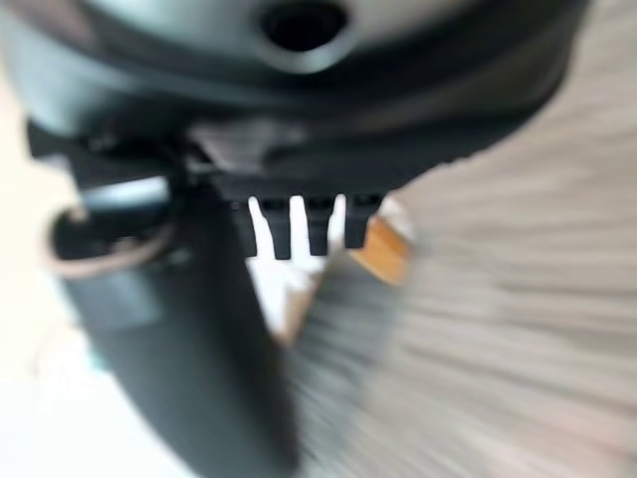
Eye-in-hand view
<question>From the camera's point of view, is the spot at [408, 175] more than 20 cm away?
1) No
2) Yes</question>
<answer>1</answer>
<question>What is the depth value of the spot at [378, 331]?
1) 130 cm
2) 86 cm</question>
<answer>2</answer>
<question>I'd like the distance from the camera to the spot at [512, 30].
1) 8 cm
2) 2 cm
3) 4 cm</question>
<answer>3</answer>
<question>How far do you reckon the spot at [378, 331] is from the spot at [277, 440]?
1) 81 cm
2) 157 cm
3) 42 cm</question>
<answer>1</answer>
